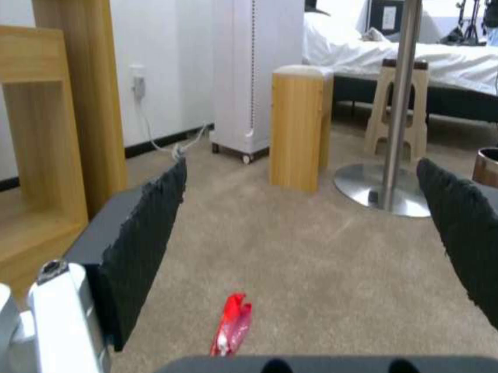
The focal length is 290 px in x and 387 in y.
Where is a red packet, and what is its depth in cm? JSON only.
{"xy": [234, 326], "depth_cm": 63.4}
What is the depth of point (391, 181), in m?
1.33
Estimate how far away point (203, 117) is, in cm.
200.8
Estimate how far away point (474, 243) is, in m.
0.09
